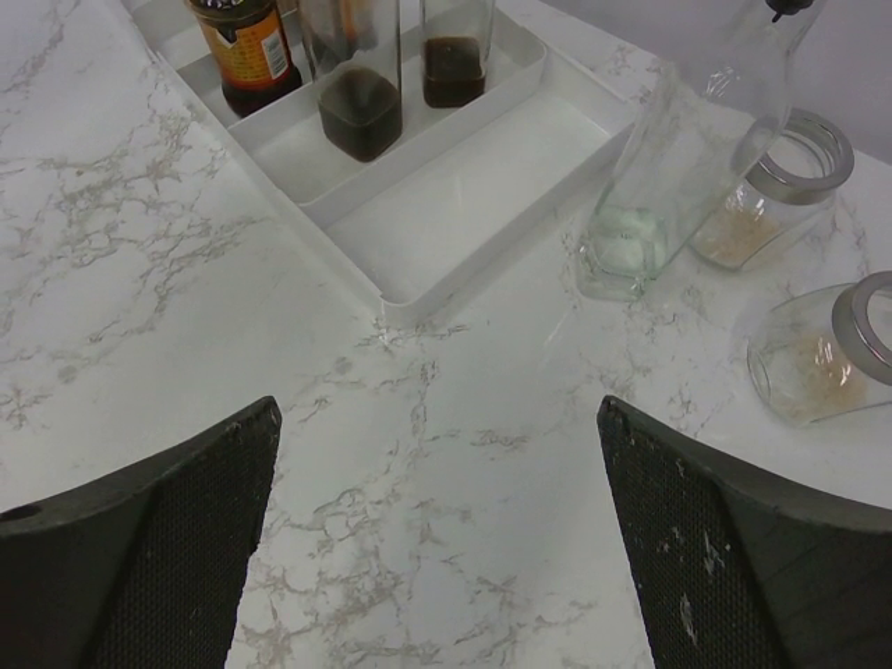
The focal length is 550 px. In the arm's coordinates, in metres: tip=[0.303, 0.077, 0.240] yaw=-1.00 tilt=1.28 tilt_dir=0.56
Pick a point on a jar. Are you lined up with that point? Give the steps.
Jar: at (818, 356)
Where the gripper would land if it went straight down: (424, 508)
Offset right in the image ≈ 0.241 m
Offset up in the image ≈ 0.081 m
Image right, in the arm's axes = (cos(yaw), sin(yaw)) = (cos(-1.00), sin(-1.00)) = (0.540, -0.841)
Image up, in the arm's axes = (-sin(yaw), cos(yaw)) = (0.841, 0.540)
Move = offset right × image right + offset up × image up = 0.241 × (0.540, -0.841) + 0.081 × (0.841, 0.540) = (0.198, -0.159) m
Goal = tip + move = (0.303, 0.077) + (0.198, -0.159) = (0.501, -0.082) m
Distance to move = √(0.198² + (-0.159)²) = 0.254 m
Lined up (within 0.02 m)? 0.254 ≥ 0.02, so no
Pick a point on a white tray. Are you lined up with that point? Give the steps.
White tray: at (407, 223)
Where the gripper would land if it went straight down: (424, 508)
Offset right in the image ≈ -0.015 m
Offset up in the image ≈ 0.217 m
Image right, in the arm's axes = (cos(yaw), sin(yaw)) = (cos(-1.00), sin(-1.00)) = (0.540, -0.841)
Image up, in the arm's axes = (-sin(yaw), cos(yaw)) = (0.841, 0.540)
Move = offset right × image right + offset up × image up = -0.015 × (0.540, -0.841) + 0.217 × (0.841, 0.540) = (0.174, 0.130) m
Goal = tip + move = (0.303, 0.077) + (0.174, 0.130) = (0.477, 0.207) m
Distance to move = √(0.174² + 0.130²) = 0.217 m
Lined up (within 0.02 m)? 0.217 ≥ 0.02, so no
